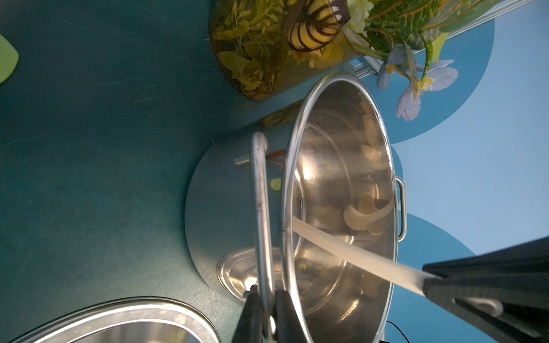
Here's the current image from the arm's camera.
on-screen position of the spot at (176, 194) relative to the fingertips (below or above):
above
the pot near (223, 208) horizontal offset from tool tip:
4.4 centimetres to the left
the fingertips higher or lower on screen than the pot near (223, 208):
lower
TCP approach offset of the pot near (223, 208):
8.0 centimetres
